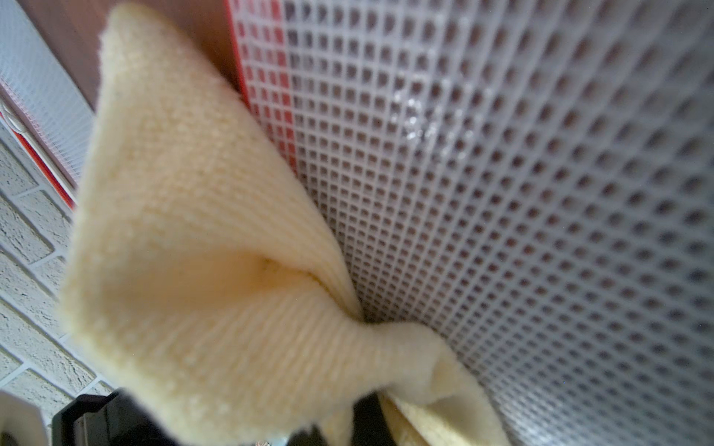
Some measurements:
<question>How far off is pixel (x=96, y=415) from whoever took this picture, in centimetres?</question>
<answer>That's 15.5 centimetres.</answer>
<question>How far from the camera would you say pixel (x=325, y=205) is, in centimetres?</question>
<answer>Its depth is about 7.1 centimetres.</answer>
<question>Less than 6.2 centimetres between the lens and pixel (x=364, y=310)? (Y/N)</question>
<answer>N.</answer>
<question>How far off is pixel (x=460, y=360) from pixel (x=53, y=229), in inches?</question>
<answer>Somewhere around 29.6 inches.</answer>
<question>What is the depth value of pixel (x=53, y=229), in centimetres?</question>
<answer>49.9 centimetres or so.</answer>
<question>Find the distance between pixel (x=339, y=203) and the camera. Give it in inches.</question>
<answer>Close to 2.6 inches.</answer>
